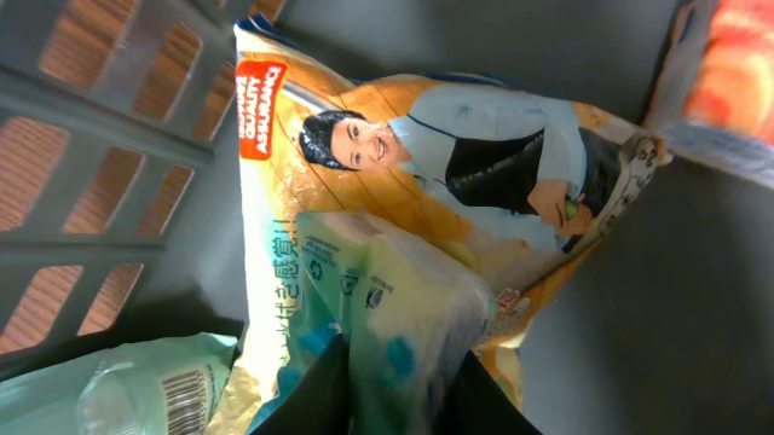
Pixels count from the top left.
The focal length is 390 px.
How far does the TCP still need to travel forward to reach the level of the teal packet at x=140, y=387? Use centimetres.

approx. 1.1 cm

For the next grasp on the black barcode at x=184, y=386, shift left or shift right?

left

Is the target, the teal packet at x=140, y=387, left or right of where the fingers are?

left

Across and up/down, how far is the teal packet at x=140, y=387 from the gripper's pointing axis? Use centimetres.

7.4 cm to the left, then 2.4 cm down

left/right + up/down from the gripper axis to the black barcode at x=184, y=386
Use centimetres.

6.6 cm to the left, then 3.2 cm down

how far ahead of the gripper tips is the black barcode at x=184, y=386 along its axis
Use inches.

approx. 0.7 in

